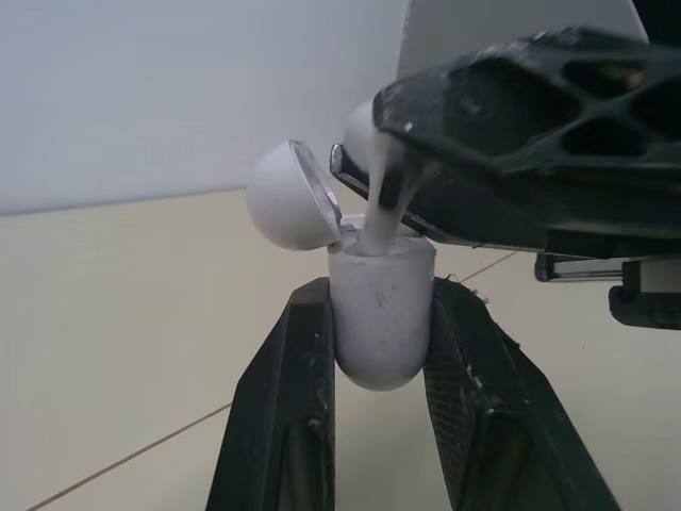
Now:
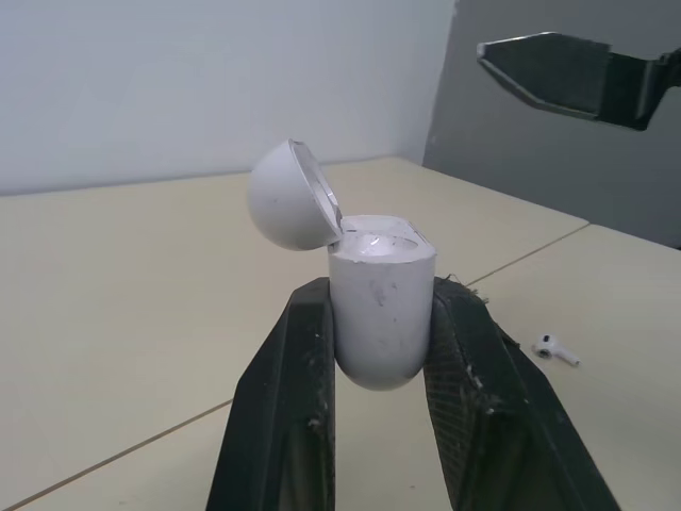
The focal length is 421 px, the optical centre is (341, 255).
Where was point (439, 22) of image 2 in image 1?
[387, 49]
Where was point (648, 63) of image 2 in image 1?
moved
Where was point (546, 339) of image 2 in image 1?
hidden
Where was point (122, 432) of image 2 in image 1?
[18, 493]
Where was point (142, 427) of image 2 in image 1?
[41, 485]
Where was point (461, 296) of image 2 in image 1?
on the gripper
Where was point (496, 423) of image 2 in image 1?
on the gripper
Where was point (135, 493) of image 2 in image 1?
out of view
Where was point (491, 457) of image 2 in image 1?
on the gripper
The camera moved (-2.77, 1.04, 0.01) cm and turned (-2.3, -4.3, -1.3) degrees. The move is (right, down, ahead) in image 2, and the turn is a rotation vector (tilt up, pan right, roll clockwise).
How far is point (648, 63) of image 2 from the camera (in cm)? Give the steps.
Same point in image 1: it moved, so can't triangulate
Depth by eye ≈ 14.2 cm
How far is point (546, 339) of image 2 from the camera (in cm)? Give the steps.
Same point in image 1: hidden, so can't triangulate
Depth by eye ≈ 30.4 cm
